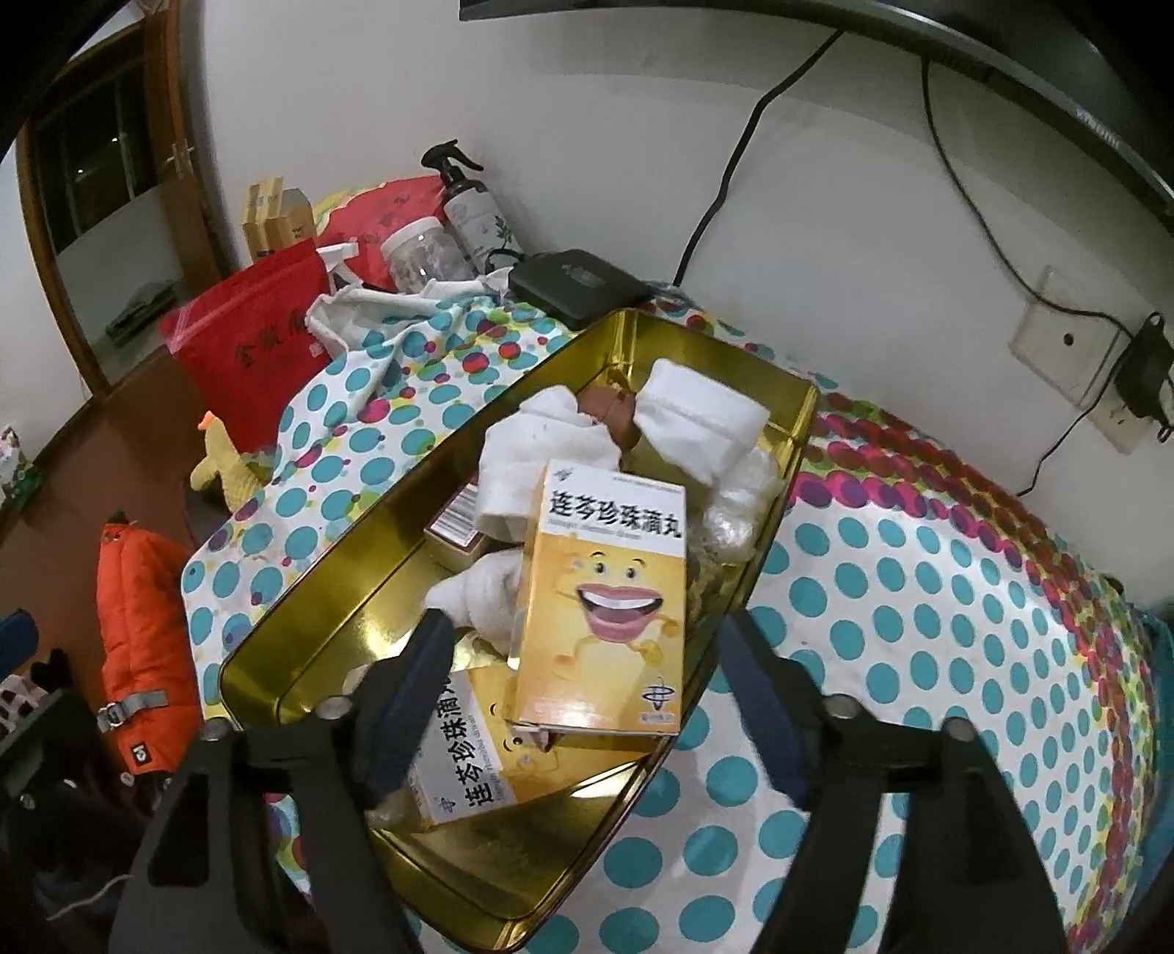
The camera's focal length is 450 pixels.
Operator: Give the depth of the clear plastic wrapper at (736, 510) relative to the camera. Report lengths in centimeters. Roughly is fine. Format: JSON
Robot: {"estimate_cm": 22}
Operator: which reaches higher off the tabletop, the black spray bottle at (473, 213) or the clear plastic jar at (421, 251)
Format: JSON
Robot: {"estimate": "black spray bottle"}
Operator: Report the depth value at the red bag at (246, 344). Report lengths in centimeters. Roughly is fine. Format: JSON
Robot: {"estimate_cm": 30}
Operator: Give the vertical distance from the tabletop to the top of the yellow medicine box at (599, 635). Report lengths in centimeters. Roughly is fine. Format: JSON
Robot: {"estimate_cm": 10}
